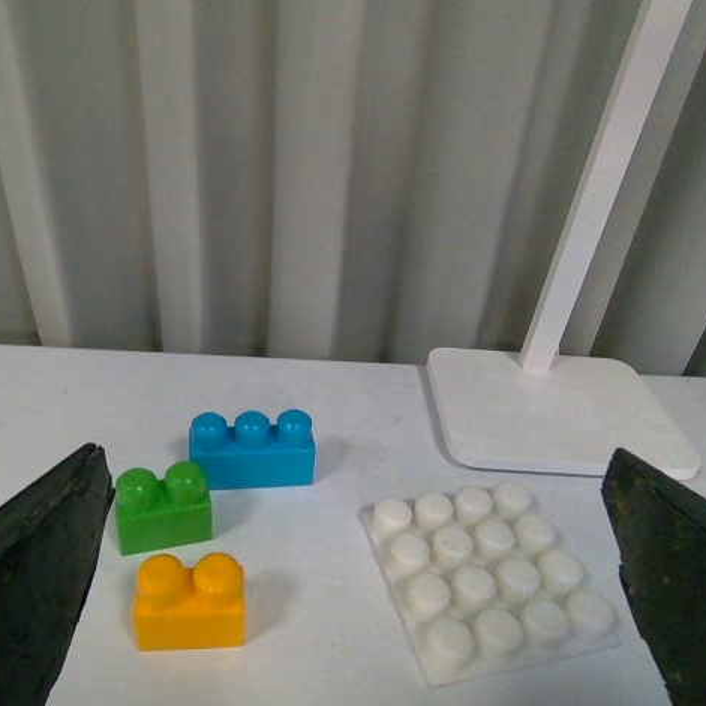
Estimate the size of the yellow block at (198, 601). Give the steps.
Actual size ~ 6.2 cm
Opposite edges: (133, 603), (243, 600)
Size in the image = sqrt((243 - 133)**2 + (603 - 600)**2) = 110 px
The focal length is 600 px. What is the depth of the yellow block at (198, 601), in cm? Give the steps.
Depth = focal length * actual size / size in the image = 600 * 6.2 / 110 = 33.8 cm
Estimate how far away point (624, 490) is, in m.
0.093
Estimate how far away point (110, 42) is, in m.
0.538
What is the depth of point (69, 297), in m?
0.648
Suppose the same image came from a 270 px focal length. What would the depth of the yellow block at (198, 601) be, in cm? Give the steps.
Depth = focal length * actual size / size in the image = 270 * 6.2 / 110 = 15.2 cm
